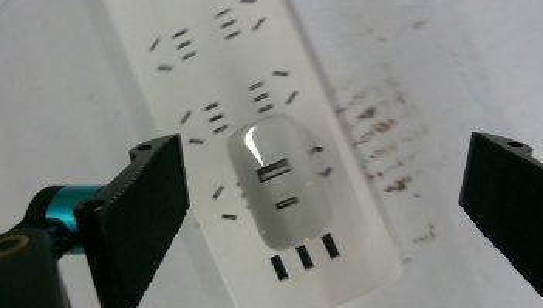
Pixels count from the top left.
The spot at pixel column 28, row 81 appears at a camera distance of 21.6 cm.
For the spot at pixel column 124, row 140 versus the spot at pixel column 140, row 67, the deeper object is the spot at pixel column 124, row 140.
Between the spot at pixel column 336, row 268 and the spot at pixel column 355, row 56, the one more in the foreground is the spot at pixel column 336, row 268.
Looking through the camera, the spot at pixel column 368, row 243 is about 16.4 cm away.
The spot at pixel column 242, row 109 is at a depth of 17.2 cm.
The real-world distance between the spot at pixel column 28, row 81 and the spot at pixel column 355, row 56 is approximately 20.1 cm.
